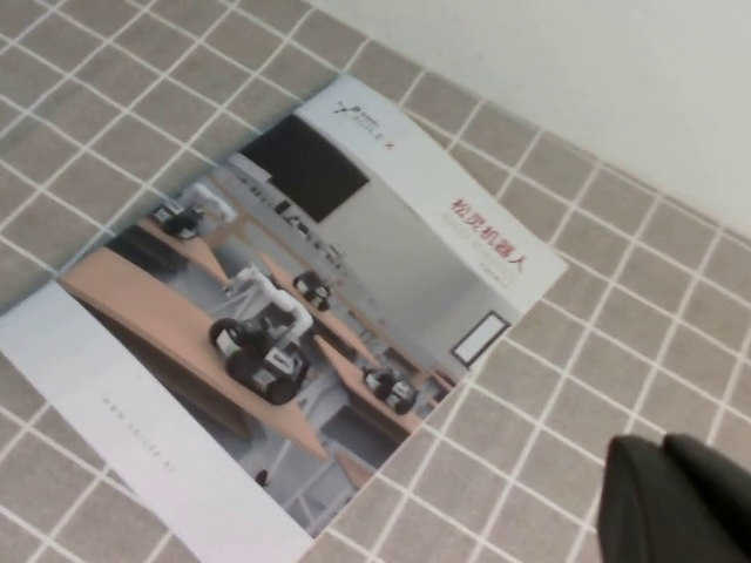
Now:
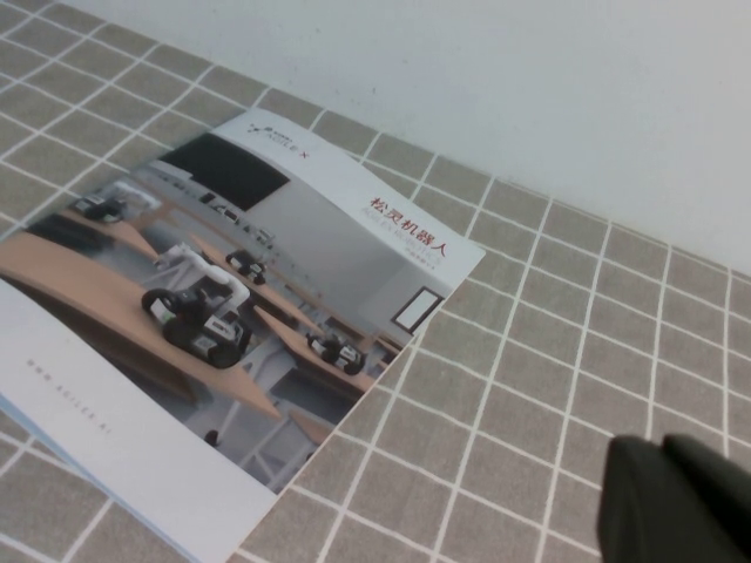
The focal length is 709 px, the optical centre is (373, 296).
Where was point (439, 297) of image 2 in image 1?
[506, 323]
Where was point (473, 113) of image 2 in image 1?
[583, 97]
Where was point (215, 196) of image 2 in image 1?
[290, 204]
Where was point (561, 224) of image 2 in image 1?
[663, 229]
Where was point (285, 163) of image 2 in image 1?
[367, 157]
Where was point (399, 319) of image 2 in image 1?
[459, 350]
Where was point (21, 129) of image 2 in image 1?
[109, 107]
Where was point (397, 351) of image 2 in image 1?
[450, 387]
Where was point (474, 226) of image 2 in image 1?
[562, 231]
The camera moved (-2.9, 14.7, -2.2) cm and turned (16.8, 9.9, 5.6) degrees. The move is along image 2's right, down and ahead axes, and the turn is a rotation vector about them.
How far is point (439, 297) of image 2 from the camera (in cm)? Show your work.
Same point in image 1: (506, 323)
Lens distortion: small
With the camera's turn undone = (506, 323) rotated by (-16.8, -9.9, -5.6) degrees = (398, 530)
Shift in y = 530 − 297 = 233 px
Pixels from centre = 530 − 296 = 234 px
Depth = (focal length × move down − pixels from centre × move ahead) ÷ shift = (709 × 14.7 − 234 × (-2.2)) ÷ 233 = (10422.3 − (-514.8)) ÷ 233 = 10937.1 ÷ 233 = 46.9 cm
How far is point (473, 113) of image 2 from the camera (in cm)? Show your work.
Same point in image 1: (583, 97)
Lens distortion: small
With the camera's turn undone = (583, 97) rotated by (-16.8, -9.9, -5.6) degrees = (440, 301)
Shift in y = 301 − 113 = 188 px
Pixels from centre = 301 − 296 = 5 px
Depth = (focal length × move down − pixels from centre × move ahead) ÷ shift = (709 × 14.7 − 5 × (-2.2)) ÷ 188 = (10422.3 − (-11)) ÷ 188 = 10433.3 ÷ 188 = 55.5 cm
